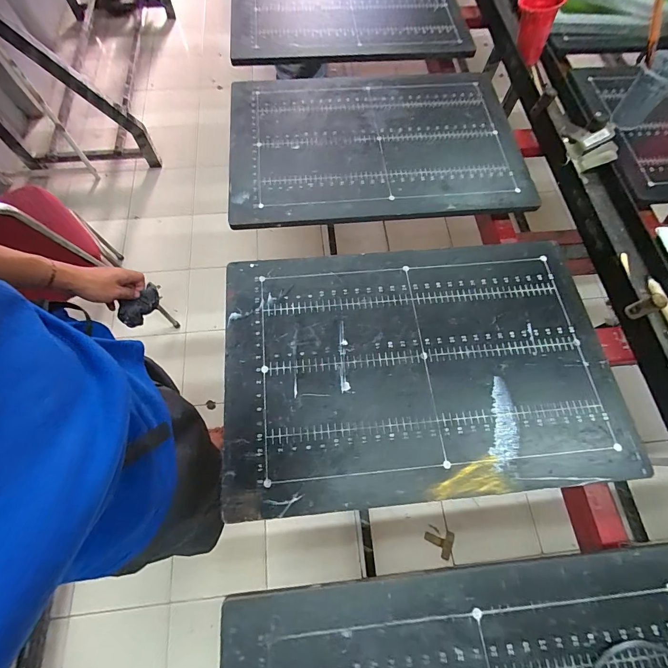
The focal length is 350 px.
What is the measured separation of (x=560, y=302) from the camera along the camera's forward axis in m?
0.60

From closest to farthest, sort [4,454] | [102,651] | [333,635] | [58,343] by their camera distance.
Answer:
1. [4,454]
2. [58,343]
3. [333,635]
4. [102,651]

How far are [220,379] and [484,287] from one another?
117.6 cm

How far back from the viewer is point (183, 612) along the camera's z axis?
1174 millimetres

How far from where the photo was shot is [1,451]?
25.5 centimetres

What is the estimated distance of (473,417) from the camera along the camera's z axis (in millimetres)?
524

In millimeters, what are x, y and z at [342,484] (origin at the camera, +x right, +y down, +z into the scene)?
(11, 204, 488)

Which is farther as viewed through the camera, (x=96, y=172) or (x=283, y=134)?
(x=96, y=172)

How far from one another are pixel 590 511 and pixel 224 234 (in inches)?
65.68

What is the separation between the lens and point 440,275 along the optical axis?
0.61m

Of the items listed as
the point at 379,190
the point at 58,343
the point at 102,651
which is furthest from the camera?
the point at 102,651

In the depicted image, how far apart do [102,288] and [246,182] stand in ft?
1.08

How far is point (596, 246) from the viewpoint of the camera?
2.143 feet

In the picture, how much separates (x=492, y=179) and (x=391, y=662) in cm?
79.5

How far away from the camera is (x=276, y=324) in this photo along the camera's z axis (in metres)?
0.57

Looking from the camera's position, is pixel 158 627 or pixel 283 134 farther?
pixel 158 627

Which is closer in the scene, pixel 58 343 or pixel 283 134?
pixel 58 343

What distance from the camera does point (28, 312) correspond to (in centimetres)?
34.5

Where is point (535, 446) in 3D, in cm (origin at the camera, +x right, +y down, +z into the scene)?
(29.1, 16.1, 51.6)

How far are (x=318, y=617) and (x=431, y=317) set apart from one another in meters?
0.44

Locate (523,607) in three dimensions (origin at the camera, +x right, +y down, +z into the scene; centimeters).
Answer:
(23.3, 33.5, 44.8)

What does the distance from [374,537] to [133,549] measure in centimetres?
98.0

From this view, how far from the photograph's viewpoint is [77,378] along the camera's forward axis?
1.170 feet
